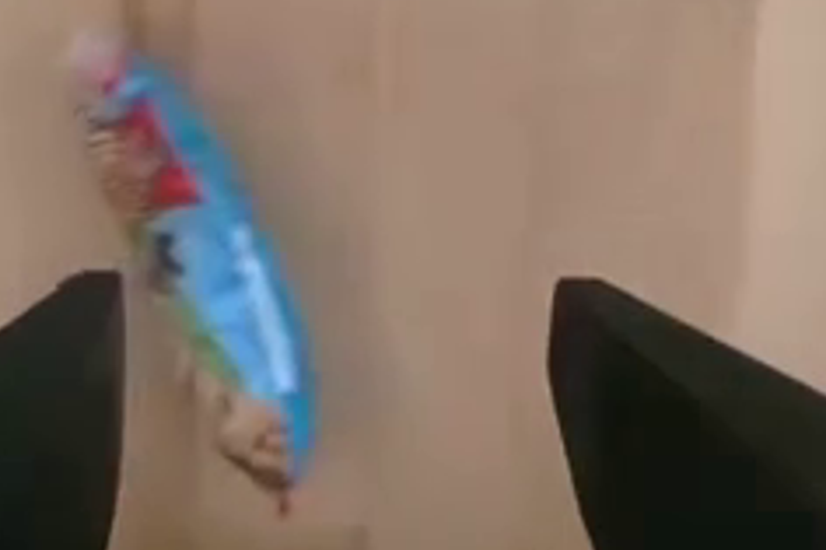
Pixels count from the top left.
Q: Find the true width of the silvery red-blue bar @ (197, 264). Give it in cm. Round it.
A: The estimated width of the silvery red-blue bar @ (197, 264) is 4cm.
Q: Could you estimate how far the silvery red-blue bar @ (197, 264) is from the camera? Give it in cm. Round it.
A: The silvery red-blue bar @ (197, 264) lies at roughly 31cm from the camera.
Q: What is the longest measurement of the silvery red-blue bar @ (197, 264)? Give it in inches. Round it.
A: The estimate for the length of the silvery red-blue bar @ (197, 264) is 5in.
